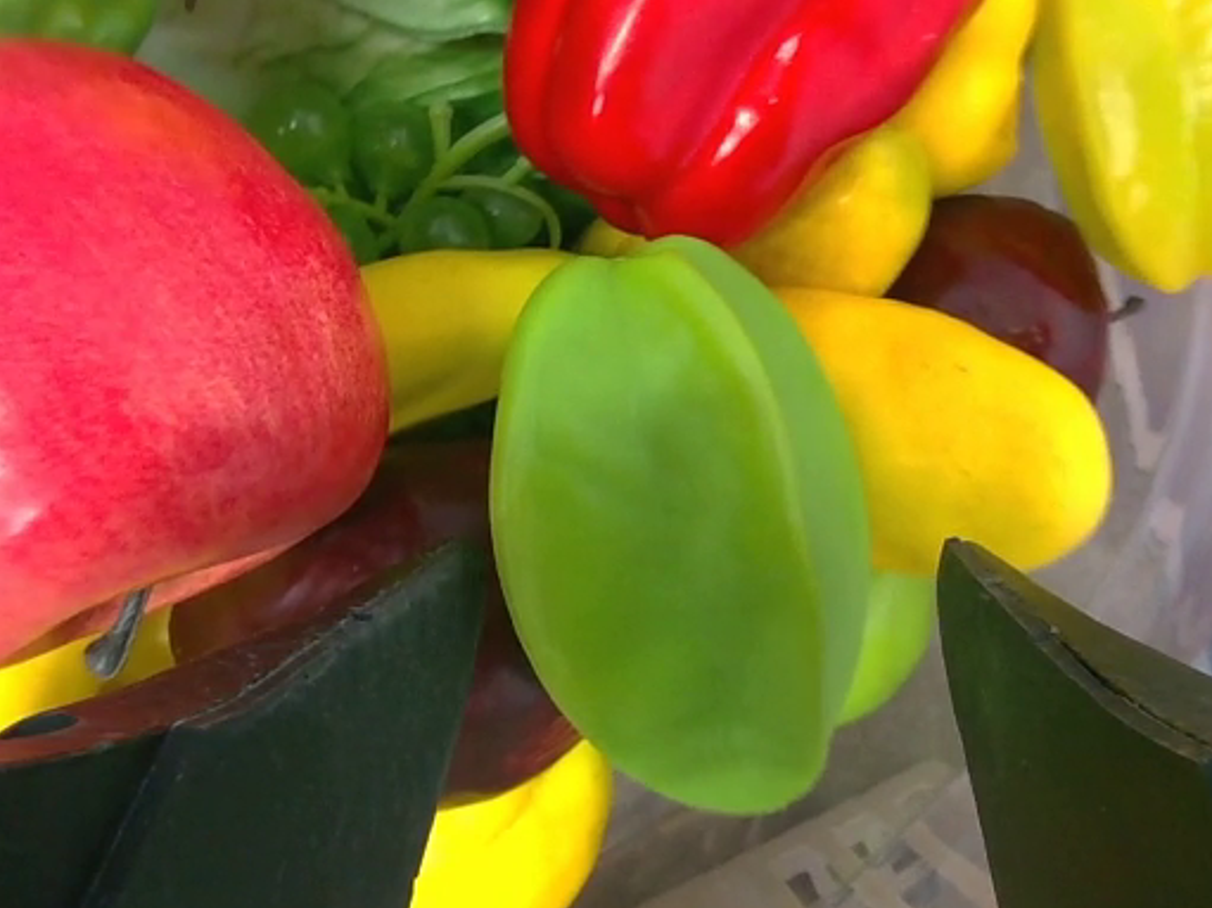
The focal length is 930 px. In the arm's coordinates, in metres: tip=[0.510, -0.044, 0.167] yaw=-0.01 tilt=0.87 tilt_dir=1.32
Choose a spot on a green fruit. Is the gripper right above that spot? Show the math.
Green fruit: pixel (681, 510)
Where the gripper would land: (705, 560)
Offset right in the picture ~ -0.006 m
Offset up in the picture ~ 0.009 m
Picture right, in the arm's axes = (cos(yaw), sin(yaw)) = (cos(-0.01), sin(-0.01)) = (1.000, -0.010)
Picture up, in the arm's axes = (-sin(yaw), cos(yaw)) = (0.010, 1.000)
Move = offset right * picture right + offset up * picture up = -0.006 * (1.000, -0.010) + 0.009 * (0.010, 1.000) = (-0.006, 0.009) m
Target = tip + move = (0.510, -0.044) + (-0.006, 0.009) = (0.504, -0.035) m
Length of the move = sqrt((-0.006)**2 + 0.009**2) = 0.011 m
Lined up (within 0.02 m)? 0.011 < 0.02, so yes
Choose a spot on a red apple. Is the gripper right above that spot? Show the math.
Red apple: pixel (176, 385)
Where the gripper would land: (705, 560)
Offset right in the picture ~ -0.067 m
Offset up in the picture ~ 0.026 m
Picture right, in the arm's axes = (cos(yaw), sin(yaw)) = (cos(-0.01), sin(-0.01)) = (1.000, -0.010)
Picture up, in the arm's axes = (-sin(yaw), cos(yaw)) = (0.010, 1.000)
Move = offset right * picture right + offset up * picture up = -0.067 * (1.000, -0.010) + 0.026 * (0.010, 1.000) = (-0.067, 0.027) m
Target = tip + move = (0.510, -0.044) + (-0.067, 0.027) = (0.443, -0.017) m
Length of the move = sqrt((-0.067)**2 + 0.027**2) = 0.072 m
Lined up (within 0.02 m)? 0.072 >= 0.02, so no
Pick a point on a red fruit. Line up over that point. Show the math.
Red fruit: pixel (1009, 266)
Where the gripper would land: (705, 560)
Offset right in the picture ~ 0.087 m
Offset up in the picture ~ 0.058 m
Picture right, in the arm's axes = (cos(yaw), sin(yaw)) = (cos(-0.01), sin(-0.01)) = (1.000, -0.010)
Picture up, in the arm's axes = (-sin(yaw), cos(yaw)) = (0.010, 1.000)
Move = offset right * picture right + offset up * picture up = 0.087 * (1.000, -0.010) + 0.058 * (0.010, 1.000) = (0.088, 0.057) m
Target = tip + move = (0.510, -0.044) + (0.088, 0.057) = (0.598, 0.013) m
Length of the move = sqrt(0.088**2 + 0.057**2) = 0.105 m
Lined up to begin with (within 0.02 m)? 0.105 >= 0.02, so no
